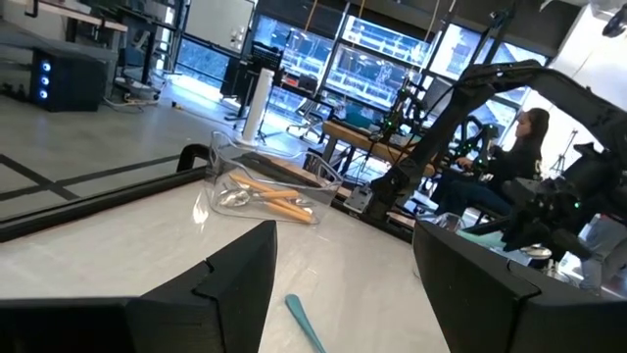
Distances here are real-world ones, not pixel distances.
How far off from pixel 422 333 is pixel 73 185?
212.9 cm

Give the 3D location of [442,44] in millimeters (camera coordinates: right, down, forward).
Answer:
(1521, -1634, 3821)

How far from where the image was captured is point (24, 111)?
8.228 ft

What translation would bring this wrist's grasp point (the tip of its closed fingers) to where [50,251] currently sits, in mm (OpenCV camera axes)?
(-314, 63, 249)

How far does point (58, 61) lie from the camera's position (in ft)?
8.26

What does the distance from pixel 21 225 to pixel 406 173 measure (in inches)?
25.46

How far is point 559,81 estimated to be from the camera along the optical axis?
1.737 feet

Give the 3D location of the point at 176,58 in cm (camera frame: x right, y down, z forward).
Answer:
(-208.6, -180.4, 469.5)

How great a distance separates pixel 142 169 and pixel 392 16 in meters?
3.46

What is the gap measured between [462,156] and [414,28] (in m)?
2.46

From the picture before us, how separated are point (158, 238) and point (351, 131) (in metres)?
1.69

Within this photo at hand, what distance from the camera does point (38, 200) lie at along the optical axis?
5.369ft

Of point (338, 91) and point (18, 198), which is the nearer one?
point (18, 198)

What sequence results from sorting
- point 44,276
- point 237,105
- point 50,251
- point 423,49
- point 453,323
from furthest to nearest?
point 237,105 → point 423,49 → point 50,251 → point 44,276 → point 453,323

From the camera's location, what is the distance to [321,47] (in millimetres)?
4294

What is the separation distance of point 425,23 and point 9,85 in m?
4.35

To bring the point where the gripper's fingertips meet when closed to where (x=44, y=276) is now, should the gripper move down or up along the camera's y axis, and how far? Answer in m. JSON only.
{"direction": "down", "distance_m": 0.081}

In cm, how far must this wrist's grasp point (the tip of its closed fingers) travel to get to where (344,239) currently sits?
54.4

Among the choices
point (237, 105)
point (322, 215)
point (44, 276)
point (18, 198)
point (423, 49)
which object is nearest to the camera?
point (44, 276)

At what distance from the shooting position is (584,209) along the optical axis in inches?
19.34

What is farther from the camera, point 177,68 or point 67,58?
point 177,68

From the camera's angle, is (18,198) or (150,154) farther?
(150,154)

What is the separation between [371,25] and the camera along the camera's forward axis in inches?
161.58

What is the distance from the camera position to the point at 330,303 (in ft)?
1.47

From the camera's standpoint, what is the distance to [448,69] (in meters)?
3.85

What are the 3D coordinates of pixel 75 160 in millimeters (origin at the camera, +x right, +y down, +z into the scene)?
(-1634, -130, 2128)

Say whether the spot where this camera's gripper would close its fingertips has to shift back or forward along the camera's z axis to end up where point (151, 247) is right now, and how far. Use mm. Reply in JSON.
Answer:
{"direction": "forward", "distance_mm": 312}
